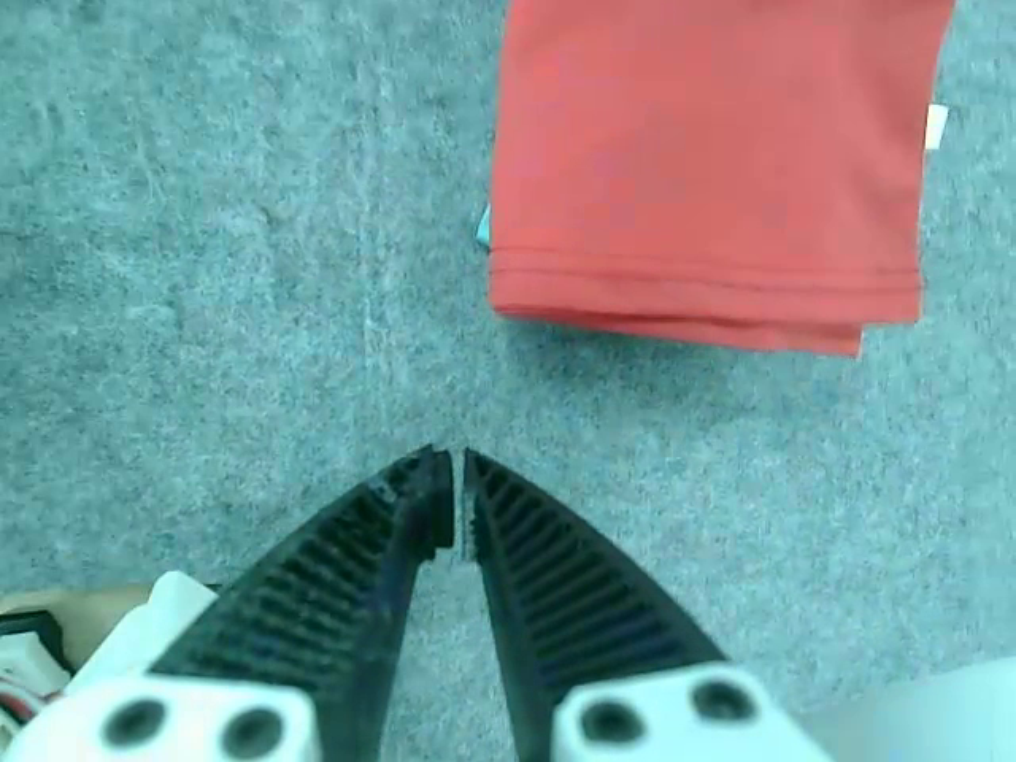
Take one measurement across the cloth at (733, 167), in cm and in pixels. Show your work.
Physical size ≈ 14.7 cm
Edge pixels: (494, 152), (922, 179)
Apparent size = sqrt((922 - 494)^2 + (179 - 152)^2) = 429 px
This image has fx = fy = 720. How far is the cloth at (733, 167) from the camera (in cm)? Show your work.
Distance from the camera = focal length * physical size / apparent size = 720 * 14.7 / 429 = 24.7 cm
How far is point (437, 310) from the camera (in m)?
0.267
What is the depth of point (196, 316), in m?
0.237
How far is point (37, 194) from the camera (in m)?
0.220
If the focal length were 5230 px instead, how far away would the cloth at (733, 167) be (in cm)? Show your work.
Distance from the camera = focal length * physical size / apparent size = 5230 * 14.7 / 429 = 179.2 cm
